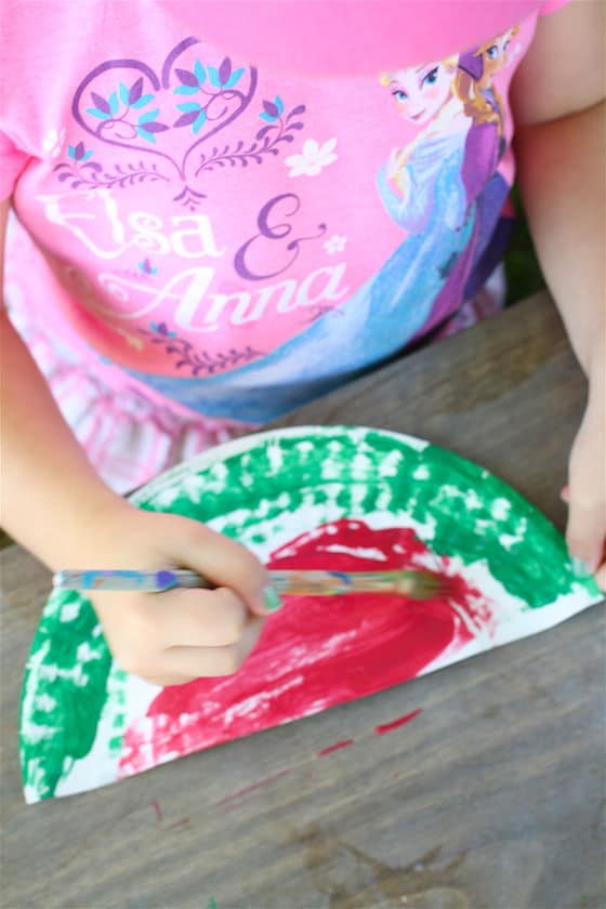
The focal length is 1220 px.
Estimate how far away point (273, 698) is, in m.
0.50
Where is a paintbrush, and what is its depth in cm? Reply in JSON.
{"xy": [277, 578], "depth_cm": 48.9}
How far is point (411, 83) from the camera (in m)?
0.47
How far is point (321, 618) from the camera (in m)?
0.52
